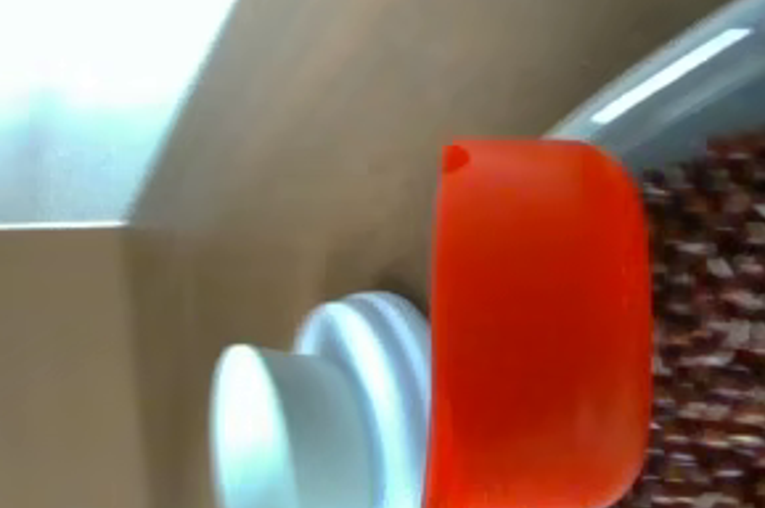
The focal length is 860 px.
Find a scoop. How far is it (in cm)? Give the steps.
Position in the image: (538, 265)
Edge pixels: (431, 347), (651, 356)
Span in pixels = √((651 - 431)² + (356 - 347)²) = 220 px
Actual span ≈ 3.2 cm
Distance from the camera = focal length · actual span / span in pixels = 860 · 3.2 / 220 = 12.5 cm
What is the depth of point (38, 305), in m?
1.129
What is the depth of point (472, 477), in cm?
11.8
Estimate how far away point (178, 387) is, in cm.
94.3
